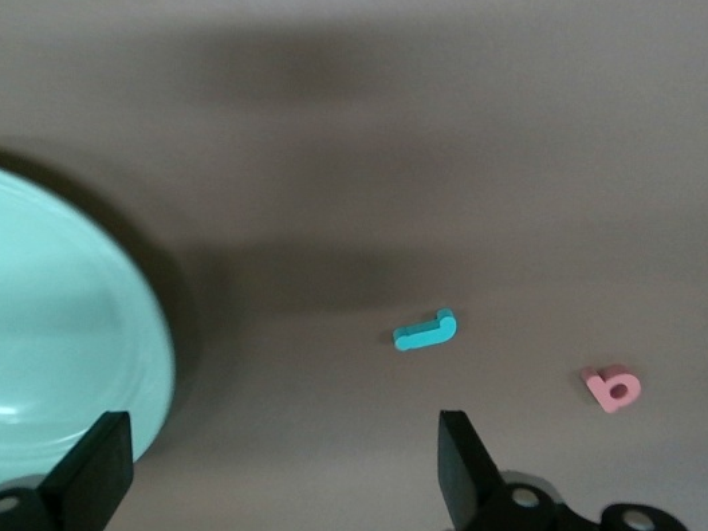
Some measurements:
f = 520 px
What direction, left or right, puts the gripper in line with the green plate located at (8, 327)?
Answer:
left
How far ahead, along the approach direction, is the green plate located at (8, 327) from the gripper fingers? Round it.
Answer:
around 9 cm
